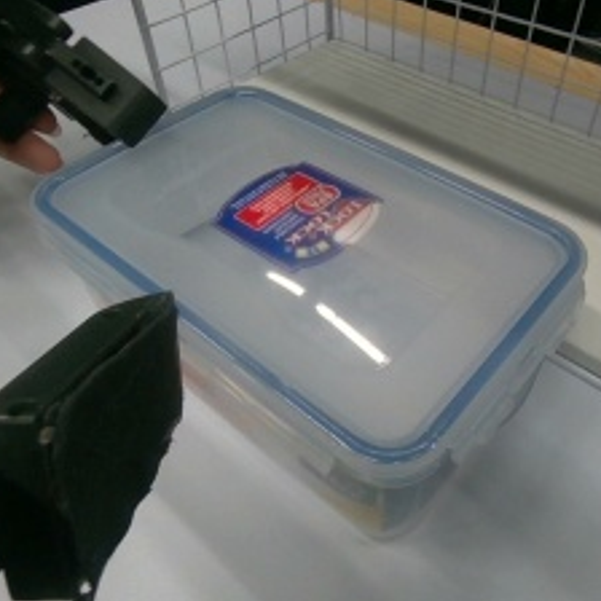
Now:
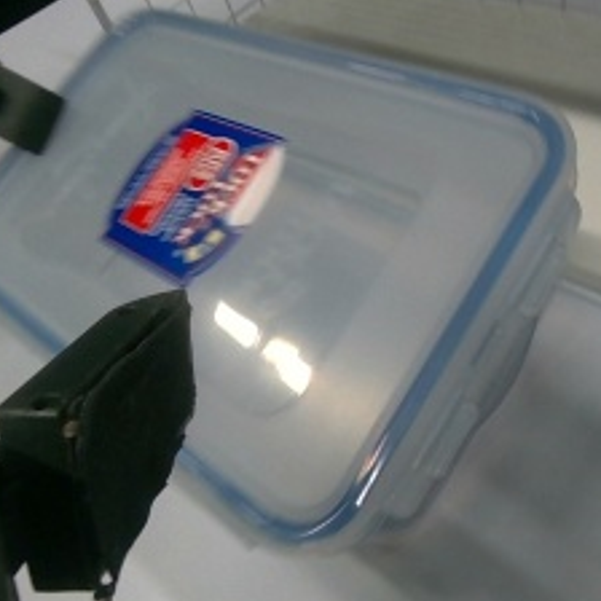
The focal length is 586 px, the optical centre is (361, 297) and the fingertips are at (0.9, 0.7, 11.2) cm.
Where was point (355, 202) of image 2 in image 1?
[424, 259]
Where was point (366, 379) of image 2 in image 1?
[431, 372]
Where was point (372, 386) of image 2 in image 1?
[436, 377]
